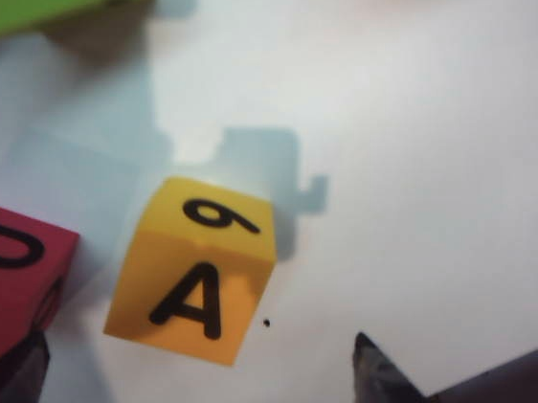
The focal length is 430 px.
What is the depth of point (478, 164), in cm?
18.8
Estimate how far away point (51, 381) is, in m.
0.238
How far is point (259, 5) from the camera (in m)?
0.168
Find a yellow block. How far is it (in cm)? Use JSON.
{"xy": [191, 274], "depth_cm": 15.2}
